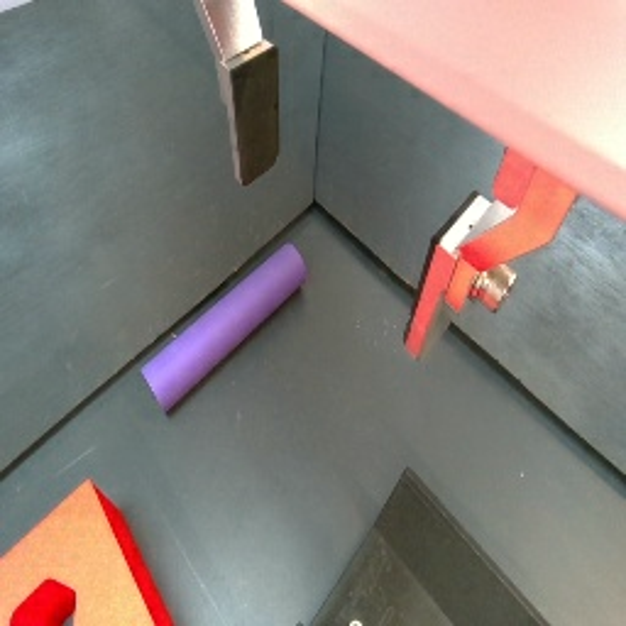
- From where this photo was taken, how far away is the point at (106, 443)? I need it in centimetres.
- 29 cm
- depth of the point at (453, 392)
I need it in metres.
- 0.32 m
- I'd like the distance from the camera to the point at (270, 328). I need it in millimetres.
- 345 mm
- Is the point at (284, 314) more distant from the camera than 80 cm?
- nope
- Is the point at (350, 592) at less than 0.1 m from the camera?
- nope
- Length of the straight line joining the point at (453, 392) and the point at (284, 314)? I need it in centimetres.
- 15 cm
